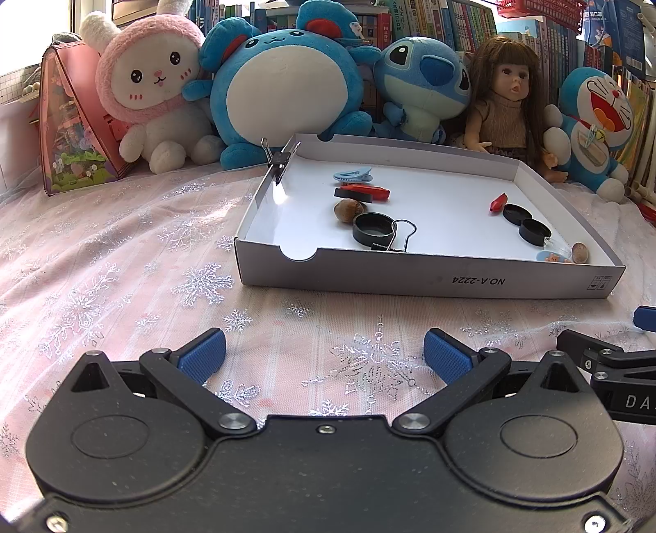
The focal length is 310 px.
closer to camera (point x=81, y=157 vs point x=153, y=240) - point x=153, y=240
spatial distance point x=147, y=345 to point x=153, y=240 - 11 cm
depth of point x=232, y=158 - 35 cm
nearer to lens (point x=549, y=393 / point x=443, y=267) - point x=549, y=393
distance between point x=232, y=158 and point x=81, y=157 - 26 cm
